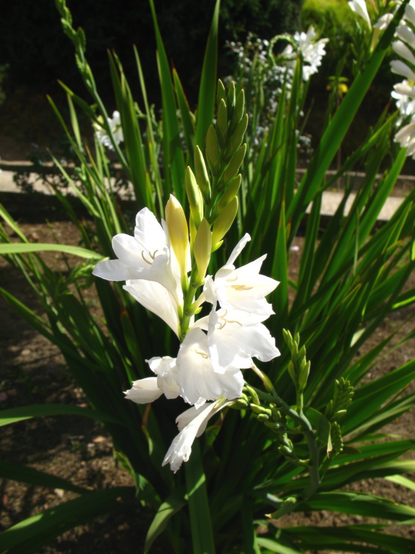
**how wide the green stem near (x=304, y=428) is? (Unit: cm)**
It measures about 0.6cm.

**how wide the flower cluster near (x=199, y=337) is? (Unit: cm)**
It measures about 12.4cm.

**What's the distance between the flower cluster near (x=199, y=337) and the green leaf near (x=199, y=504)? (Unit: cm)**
Straight line: 26.1cm.

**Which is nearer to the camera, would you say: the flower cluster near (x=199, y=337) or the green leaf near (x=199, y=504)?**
That would be the flower cluster.

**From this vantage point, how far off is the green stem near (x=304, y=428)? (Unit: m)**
Close to 0.550m.

